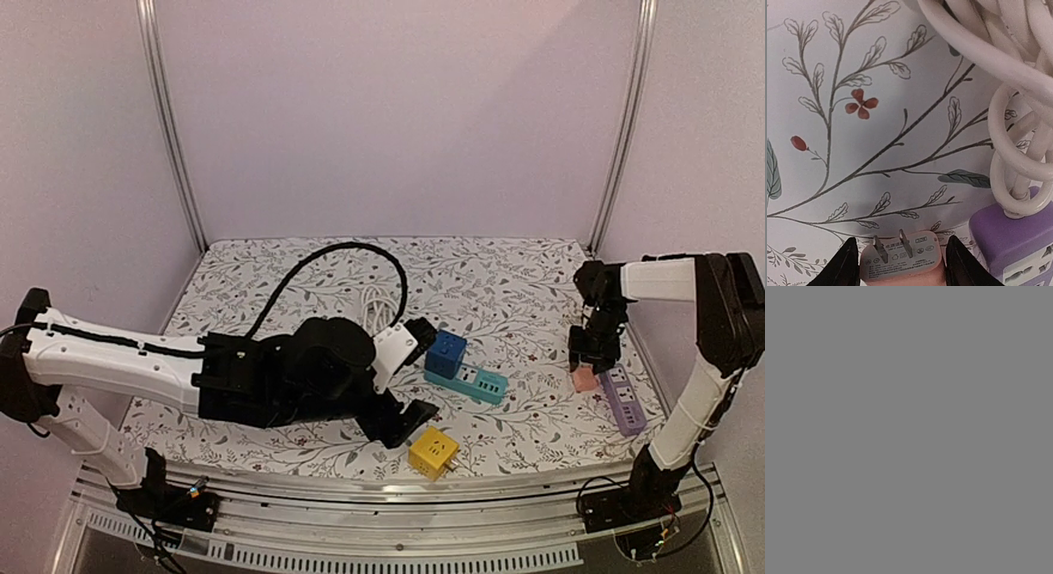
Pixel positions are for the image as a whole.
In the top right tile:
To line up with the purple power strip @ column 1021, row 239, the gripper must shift right.
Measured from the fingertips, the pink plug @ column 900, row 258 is 0.7cm away.
